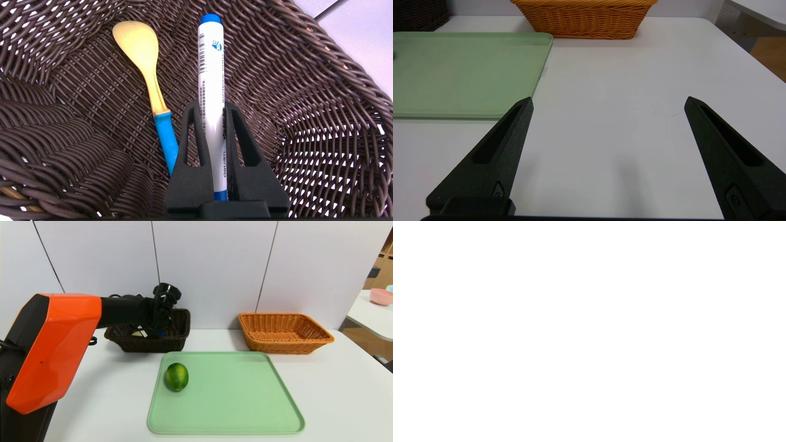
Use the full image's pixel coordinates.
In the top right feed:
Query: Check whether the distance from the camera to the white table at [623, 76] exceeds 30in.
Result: no
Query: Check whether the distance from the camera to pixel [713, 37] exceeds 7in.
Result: yes
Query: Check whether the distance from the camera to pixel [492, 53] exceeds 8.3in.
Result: yes
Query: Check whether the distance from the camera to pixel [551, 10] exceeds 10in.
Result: yes
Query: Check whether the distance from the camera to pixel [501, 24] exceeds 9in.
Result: yes
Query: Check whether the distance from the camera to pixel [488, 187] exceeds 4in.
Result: no
